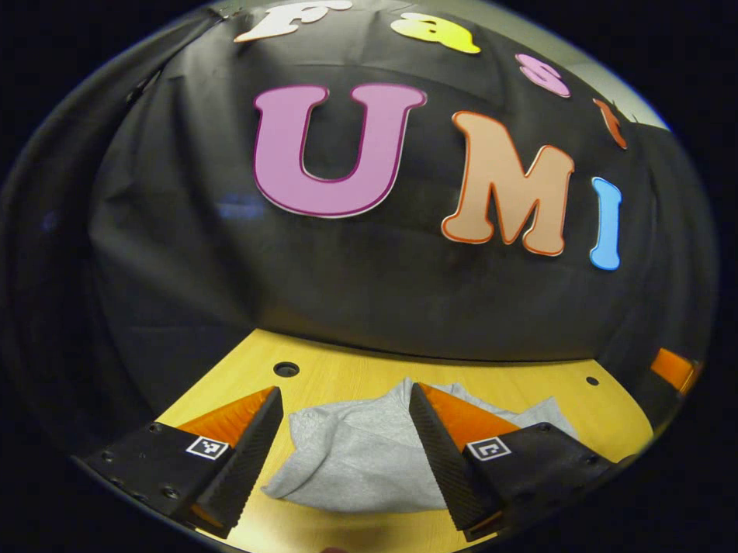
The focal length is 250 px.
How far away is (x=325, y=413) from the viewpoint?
1.078 ft

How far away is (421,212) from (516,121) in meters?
0.30

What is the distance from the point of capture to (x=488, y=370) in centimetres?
50.7

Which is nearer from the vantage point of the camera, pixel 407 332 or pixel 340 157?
pixel 340 157

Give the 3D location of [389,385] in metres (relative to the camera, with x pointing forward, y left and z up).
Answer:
(0.446, -0.043, -0.242)

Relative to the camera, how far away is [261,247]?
16.07 inches

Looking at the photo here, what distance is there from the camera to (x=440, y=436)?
0.271 ft

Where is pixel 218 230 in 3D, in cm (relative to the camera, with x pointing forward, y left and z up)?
(38.3, 27.0, 9.6)

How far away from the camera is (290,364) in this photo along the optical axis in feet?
1.54

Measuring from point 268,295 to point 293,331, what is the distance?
12.4cm

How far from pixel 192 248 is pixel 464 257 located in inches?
19.90

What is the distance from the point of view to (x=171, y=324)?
42.0 centimetres

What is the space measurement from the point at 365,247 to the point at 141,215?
0.46 meters

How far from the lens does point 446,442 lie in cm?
7.6

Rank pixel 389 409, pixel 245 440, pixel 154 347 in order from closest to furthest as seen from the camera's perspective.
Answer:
pixel 245 440 → pixel 389 409 → pixel 154 347

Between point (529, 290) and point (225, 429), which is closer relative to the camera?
point (225, 429)

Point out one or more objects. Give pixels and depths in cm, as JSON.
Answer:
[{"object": "wooden table", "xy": [350, 375], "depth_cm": 46.5}]

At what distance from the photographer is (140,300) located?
14.76 inches
